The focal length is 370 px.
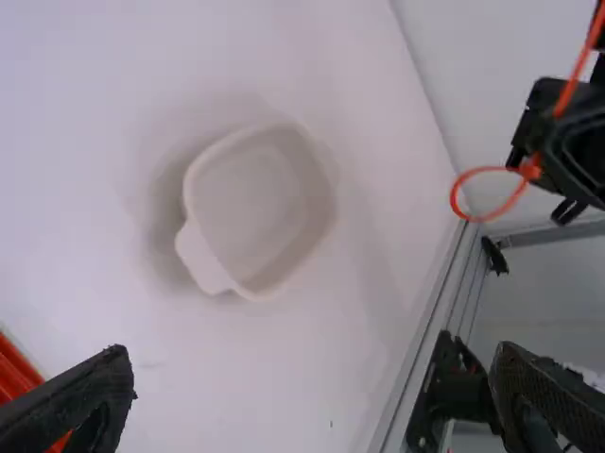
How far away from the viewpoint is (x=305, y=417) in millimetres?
390

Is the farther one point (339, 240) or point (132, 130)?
point (339, 240)

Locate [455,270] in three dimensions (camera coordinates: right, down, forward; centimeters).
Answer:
(28.6, 8.0, 73.0)

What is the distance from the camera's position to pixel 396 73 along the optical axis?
0.748 m

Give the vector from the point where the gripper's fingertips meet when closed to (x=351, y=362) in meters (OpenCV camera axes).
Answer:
(0.051, 0.133, 0.370)

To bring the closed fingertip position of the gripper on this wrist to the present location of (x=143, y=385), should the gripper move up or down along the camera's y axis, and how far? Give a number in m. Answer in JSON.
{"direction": "down", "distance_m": 0.081}

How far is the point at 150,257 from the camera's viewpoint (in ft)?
0.966

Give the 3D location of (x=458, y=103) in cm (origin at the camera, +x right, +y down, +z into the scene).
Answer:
(34.2, -29.5, 85.2)

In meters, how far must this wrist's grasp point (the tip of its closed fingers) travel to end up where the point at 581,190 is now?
0.198

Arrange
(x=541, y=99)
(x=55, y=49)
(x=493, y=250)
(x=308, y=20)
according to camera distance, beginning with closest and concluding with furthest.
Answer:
1. (x=541, y=99)
2. (x=55, y=49)
3. (x=308, y=20)
4. (x=493, y=250)

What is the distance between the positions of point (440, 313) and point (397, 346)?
0.127 metres

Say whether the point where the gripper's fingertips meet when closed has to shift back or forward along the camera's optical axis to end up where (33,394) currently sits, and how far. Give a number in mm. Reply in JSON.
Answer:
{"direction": "back", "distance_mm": 28}

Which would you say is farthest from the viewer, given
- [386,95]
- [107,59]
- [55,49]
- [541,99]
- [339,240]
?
[386,95]

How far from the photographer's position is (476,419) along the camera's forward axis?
1.560ft

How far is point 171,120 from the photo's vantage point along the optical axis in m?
0.331

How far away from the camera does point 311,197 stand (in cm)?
43.9

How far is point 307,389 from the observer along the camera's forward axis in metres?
0.400

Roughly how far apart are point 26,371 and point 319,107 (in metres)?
0.432

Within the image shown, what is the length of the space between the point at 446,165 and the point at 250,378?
0.714 metres

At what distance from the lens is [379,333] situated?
1.724ft

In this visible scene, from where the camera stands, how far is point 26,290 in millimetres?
230

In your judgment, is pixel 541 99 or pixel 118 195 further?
pixel 118 195

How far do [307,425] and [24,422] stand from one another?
37.6 cm

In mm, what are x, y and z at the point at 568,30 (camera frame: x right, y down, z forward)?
(490, -380, 695)

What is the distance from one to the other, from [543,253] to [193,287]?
35.57 inches

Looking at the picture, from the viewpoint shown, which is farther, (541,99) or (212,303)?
(212,303)

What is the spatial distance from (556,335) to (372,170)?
806 mm
